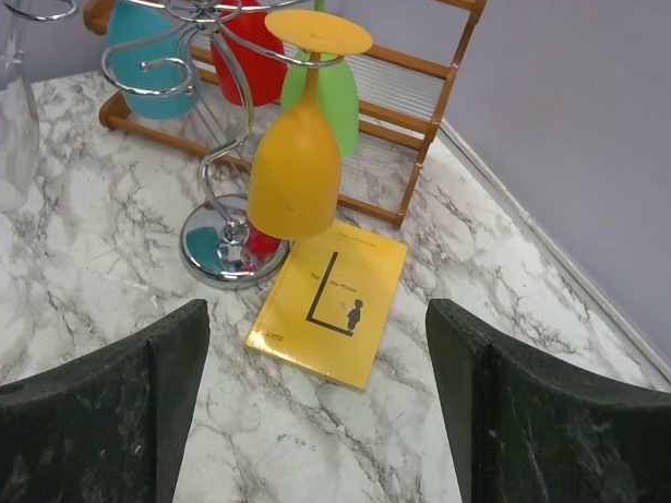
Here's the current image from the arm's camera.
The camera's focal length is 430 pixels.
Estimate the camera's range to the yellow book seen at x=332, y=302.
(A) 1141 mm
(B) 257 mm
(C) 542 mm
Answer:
(C)
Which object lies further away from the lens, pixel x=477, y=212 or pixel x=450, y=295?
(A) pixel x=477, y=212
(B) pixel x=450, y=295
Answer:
(A)
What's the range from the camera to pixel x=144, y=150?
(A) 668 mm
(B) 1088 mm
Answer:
(A)
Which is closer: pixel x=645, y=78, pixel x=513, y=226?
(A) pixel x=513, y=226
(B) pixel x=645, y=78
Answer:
(B)
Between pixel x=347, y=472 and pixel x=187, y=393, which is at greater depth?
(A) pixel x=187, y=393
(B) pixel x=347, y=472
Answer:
(B)
